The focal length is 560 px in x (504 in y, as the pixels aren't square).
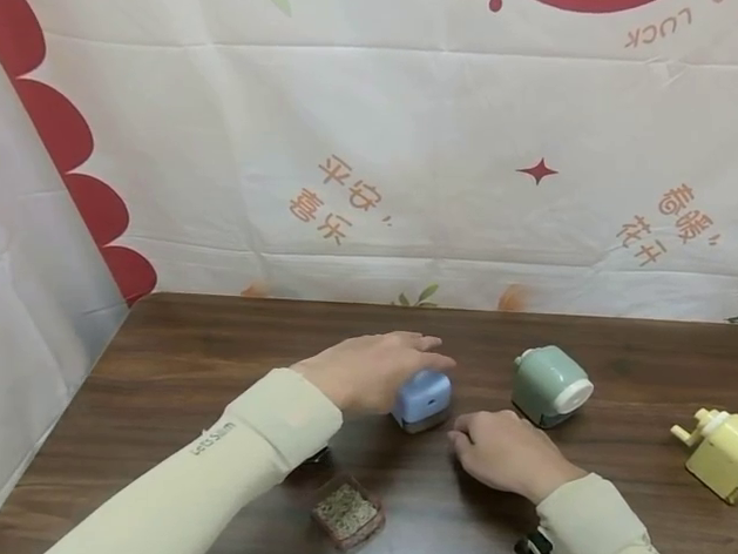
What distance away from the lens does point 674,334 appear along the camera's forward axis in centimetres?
68.4

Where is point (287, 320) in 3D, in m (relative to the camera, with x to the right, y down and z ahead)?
(-0.104, 0.063, 0.743)

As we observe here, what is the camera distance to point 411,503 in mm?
526

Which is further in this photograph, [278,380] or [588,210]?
[588,210]

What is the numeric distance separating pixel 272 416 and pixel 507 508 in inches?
10.63

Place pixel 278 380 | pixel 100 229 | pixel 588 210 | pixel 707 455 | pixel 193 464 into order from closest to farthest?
pixel 193 464
pixel 278 380
pixel 707 455
pixel 588 210
pixel 100 229

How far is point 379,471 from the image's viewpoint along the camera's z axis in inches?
21.90

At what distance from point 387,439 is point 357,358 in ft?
0.561

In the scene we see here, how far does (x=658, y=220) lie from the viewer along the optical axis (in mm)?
611

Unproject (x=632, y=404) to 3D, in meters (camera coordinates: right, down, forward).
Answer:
(0.301, 0.160, 0.595)

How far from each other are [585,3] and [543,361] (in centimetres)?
36.1

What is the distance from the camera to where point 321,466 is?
0.579 metres

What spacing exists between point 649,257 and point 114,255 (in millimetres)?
657

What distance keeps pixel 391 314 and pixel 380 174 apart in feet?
0.691

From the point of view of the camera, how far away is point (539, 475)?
16.23 inches

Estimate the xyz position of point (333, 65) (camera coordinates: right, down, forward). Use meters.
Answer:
(-0.030, -0.214, 0.546)

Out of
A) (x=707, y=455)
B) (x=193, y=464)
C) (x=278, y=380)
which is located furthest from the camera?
(x=707, y=455)

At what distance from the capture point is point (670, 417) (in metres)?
0.579

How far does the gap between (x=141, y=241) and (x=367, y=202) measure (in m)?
0.289

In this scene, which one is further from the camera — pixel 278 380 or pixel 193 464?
pixel 278 380

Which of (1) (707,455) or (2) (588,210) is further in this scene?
(2) (588,210)

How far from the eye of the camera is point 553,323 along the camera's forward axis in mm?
706

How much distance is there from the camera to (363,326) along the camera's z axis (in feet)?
2.390
